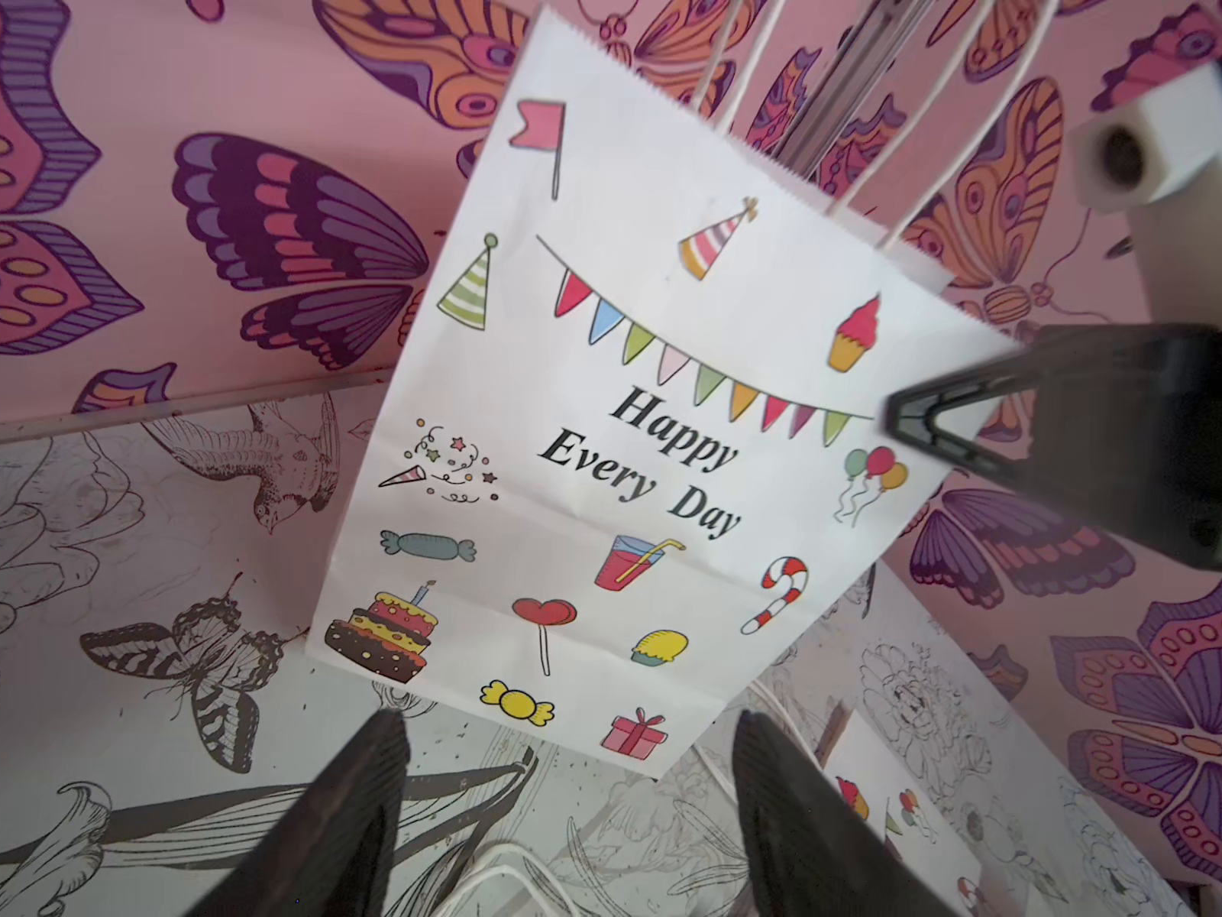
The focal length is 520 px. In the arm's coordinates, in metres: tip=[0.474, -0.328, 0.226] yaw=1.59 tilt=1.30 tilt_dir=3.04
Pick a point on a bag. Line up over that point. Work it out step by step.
Bag: pixel (632, 485)
Going straight down, the gripper lands at: (380, 906)
Error right in the picture: about 0.040 m
Error up in the picture: about 0.104 m
Picture right, in the arm's axes = (cos(yaw), sin(yaw)) = (cos(1.59), sin(1.59)) = (-0.019, 1.000)
Picture up, in the arm's axes = (-sin(yaw), cos(yaw)) = (-1.000, -0.019)
Move = error right * picture right + error up * picture up = 0.040 * (-0.019, 1.000) + 0.104 * (-1.000, -0.019) = (-0.105, 0.038) m
Goal = tip + move = (0.474, -0.328) + (-0.105, 0.038) = (0.369, -0.290) m
Length of the move = sqrt((-0.105)^2 + 0.038^2) = 0.112 m
Lined up already (within 0.02 m)? 0.112 >= 0.02, so no
